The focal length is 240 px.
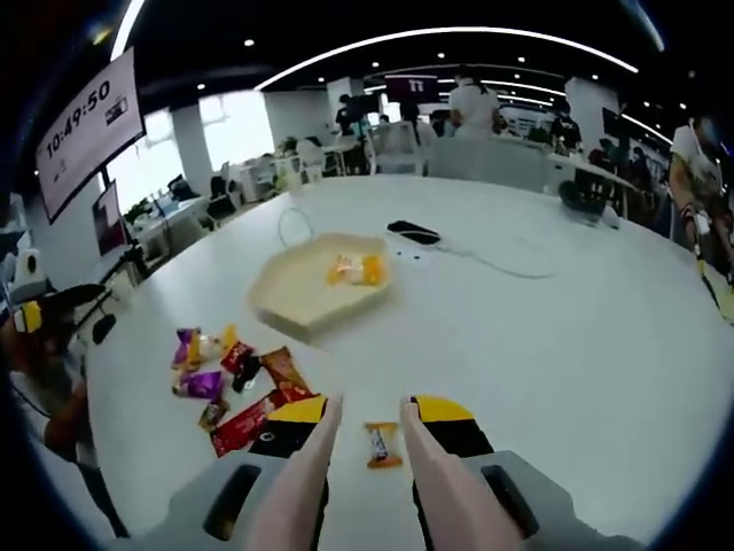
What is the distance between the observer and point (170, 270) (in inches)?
20.17

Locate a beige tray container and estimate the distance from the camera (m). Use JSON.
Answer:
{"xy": [301, 301], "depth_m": 0.327}

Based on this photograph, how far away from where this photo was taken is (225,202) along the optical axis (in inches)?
77.39

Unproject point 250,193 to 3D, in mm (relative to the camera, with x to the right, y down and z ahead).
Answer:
(-2337, -1771, 4055)

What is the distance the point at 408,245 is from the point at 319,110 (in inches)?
269.08

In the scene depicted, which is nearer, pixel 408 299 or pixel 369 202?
pixel 408 299

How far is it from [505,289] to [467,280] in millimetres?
57

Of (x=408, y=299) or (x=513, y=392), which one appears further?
(x=408, y=299)

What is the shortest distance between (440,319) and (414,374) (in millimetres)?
82

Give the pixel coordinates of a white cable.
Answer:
(494, 266)

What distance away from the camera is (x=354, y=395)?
210 millimetres

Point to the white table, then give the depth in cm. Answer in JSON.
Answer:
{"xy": [551, 344], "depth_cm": 21.5}

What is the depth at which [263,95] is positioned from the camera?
3917 mm

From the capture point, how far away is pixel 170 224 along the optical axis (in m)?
1.528

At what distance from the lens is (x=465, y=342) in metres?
0.242

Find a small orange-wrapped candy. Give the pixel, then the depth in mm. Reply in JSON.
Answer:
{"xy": [382, 444], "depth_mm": 165}

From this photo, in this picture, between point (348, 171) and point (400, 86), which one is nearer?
point (400, 86)

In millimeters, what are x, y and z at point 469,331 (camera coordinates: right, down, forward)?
(110, 52, 254)

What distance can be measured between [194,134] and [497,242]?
536.3cm

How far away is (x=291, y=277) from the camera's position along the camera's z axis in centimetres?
37.6

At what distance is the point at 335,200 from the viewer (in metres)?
0.722
